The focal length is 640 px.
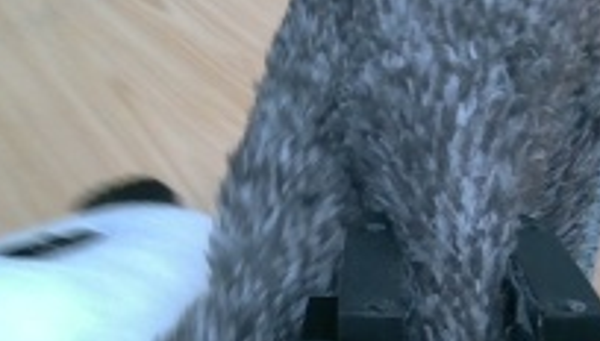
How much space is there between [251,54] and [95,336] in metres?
0.238

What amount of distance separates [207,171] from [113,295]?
0.156 metres

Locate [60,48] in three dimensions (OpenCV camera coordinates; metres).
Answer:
(-0.136, -0.069, 0.400)

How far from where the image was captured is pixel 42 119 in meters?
0.363

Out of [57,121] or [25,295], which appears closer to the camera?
[25,295]

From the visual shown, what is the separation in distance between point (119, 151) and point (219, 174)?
57 millimetres

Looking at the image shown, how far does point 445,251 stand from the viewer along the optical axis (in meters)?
0.083

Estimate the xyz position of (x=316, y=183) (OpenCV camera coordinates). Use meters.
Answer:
(0.003, 0.002, 0.102)

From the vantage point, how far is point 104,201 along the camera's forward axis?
0.746 ft

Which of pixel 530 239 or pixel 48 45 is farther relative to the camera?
pixel 48 45

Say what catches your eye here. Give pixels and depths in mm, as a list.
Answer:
- grey fuzzy sock (454, 139): 90 mm

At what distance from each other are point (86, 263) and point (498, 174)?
0.123 meters

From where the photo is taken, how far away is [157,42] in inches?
15.36

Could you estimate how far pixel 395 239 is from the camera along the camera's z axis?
9.0cm

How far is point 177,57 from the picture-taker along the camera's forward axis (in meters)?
0.378

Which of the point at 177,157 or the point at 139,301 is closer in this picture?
the point at 139,301

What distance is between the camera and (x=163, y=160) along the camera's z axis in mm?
329

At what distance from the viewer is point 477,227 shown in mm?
83
